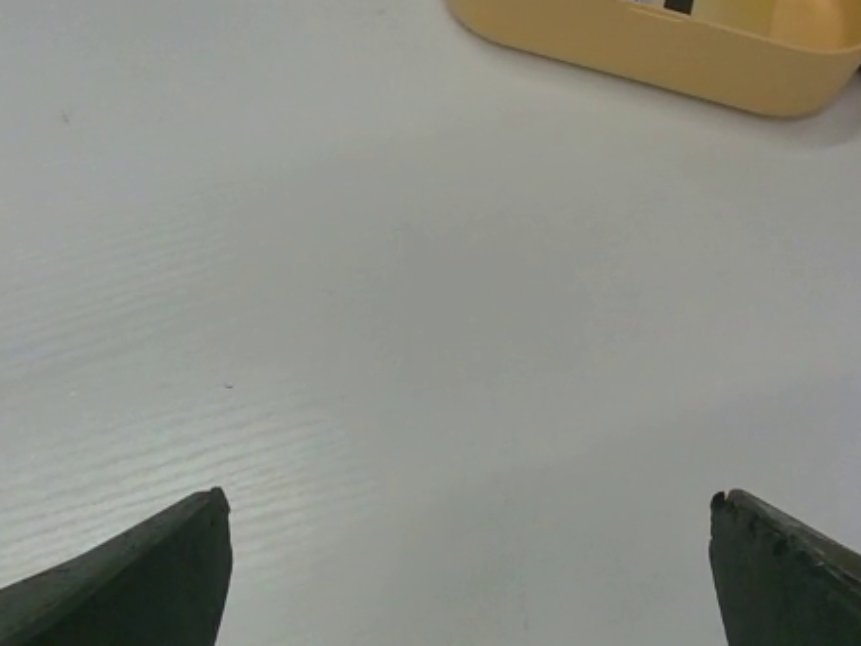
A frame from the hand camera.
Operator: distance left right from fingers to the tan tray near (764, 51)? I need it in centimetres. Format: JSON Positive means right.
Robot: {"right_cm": 11.5}
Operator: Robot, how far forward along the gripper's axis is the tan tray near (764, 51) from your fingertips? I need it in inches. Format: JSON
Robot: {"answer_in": 9.3}
